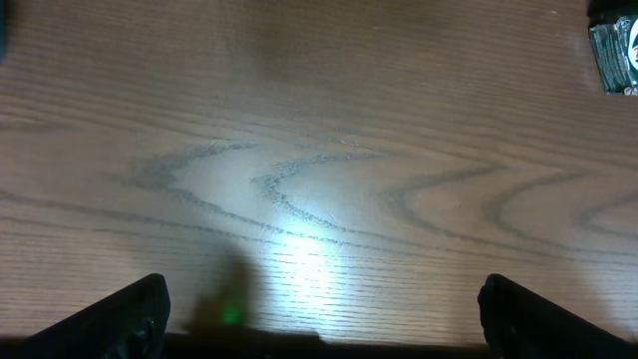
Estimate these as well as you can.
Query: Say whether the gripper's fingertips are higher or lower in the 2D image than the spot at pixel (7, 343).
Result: Higher
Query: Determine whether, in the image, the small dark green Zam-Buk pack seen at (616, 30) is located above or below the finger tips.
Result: Above
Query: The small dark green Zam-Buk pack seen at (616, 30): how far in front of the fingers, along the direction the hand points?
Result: 0.200 m
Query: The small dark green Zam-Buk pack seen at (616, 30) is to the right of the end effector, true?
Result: Yep
